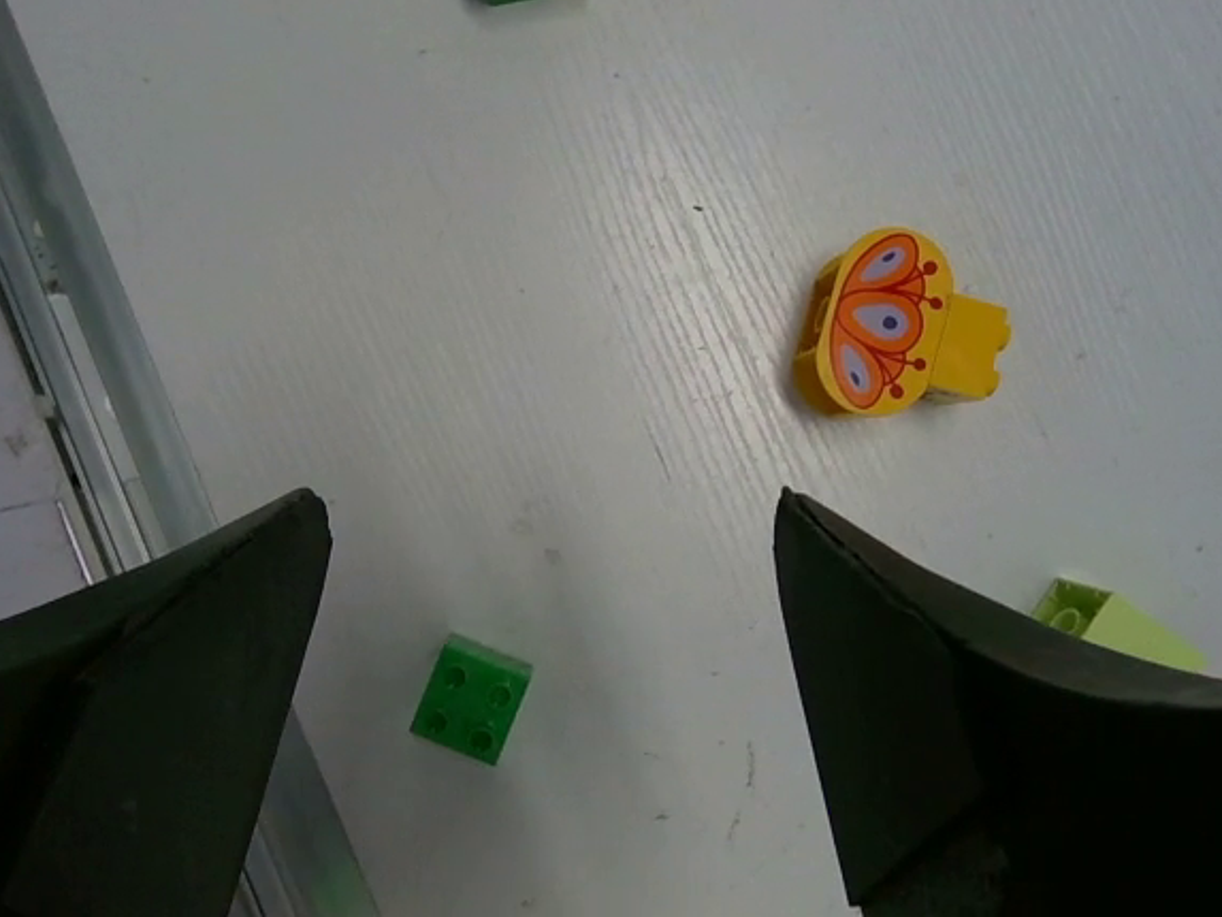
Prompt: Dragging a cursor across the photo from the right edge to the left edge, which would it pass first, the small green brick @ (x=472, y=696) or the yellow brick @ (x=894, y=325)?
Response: The yellow brick

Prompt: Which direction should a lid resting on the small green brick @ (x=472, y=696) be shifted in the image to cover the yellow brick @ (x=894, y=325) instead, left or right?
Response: Right

